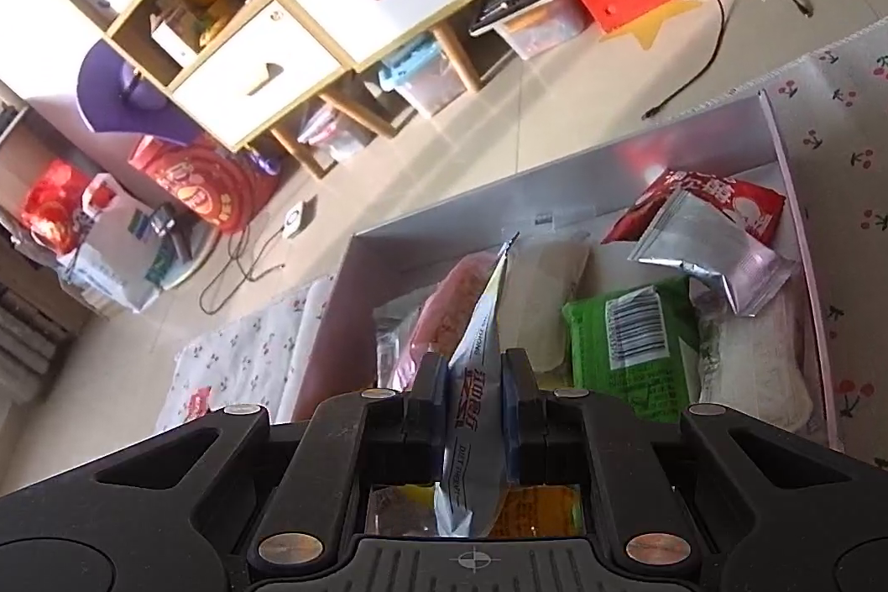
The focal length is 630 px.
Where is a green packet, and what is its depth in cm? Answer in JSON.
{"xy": [634, 342], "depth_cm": 21.3}
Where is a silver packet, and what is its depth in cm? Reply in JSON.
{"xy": [691, 236], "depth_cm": 23.2}
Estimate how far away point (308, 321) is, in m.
0.441
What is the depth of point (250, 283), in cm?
133.6
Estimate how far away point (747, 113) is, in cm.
25.8
